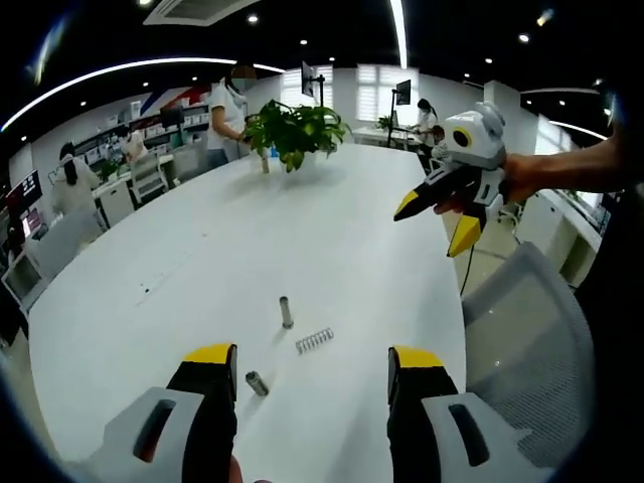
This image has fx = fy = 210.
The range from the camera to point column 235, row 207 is 24.9 inches.
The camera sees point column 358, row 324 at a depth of 11.6 inches.
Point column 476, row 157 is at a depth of 7.2 inches.
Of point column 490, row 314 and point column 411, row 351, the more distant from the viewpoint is point column 490, row 314.
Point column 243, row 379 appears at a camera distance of 8.8 inches.
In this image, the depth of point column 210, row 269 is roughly 15.6 inches.
